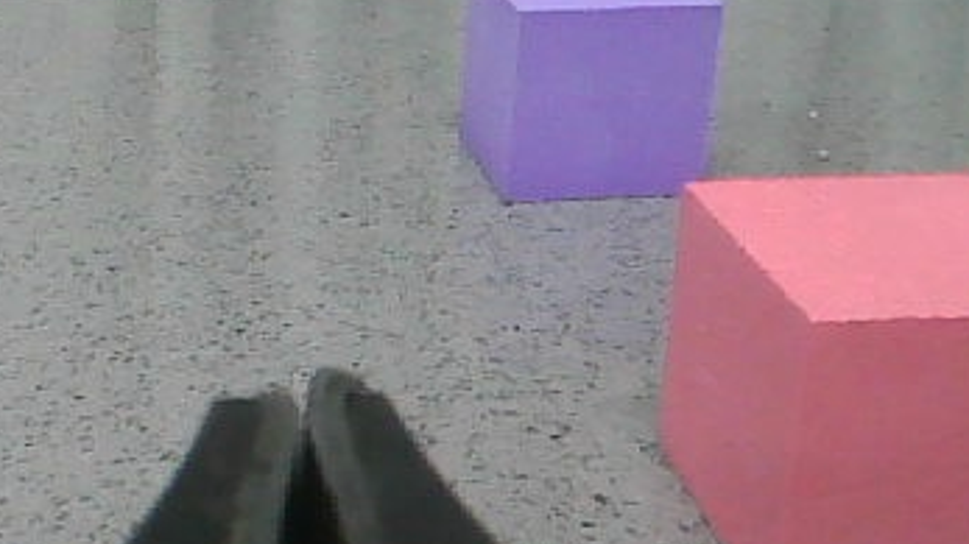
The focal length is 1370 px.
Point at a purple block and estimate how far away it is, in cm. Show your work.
Location: (587, 68)
Edges: (464, 79), (713, 79)
Size in the image = 713 - 464 = 249 px
True size ≈ 7.8 cm
Distance = focal length · true size / size in the image = 1370 · 7.8 / 249 = 42.9 cm
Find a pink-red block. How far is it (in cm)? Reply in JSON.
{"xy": [911, 375], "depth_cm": 22.2}
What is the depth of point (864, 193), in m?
0.265
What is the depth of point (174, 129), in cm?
47.0
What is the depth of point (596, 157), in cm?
40.7
